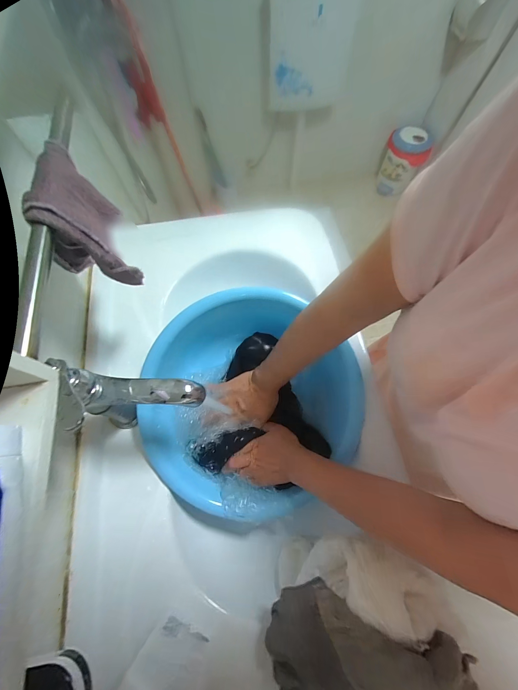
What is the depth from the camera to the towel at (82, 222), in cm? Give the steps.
Edges: (36, 161), (142, 285)
True span across the view ≈ 18.1 cm
Apparent span = sqrt((142 - 36)^2 + (285 - 161)^2) = 163 px
Focal length ≈ 270 px
Depth = focal length * true span / apparent span = 270 * 18.1 / 163 = 30.0 cm
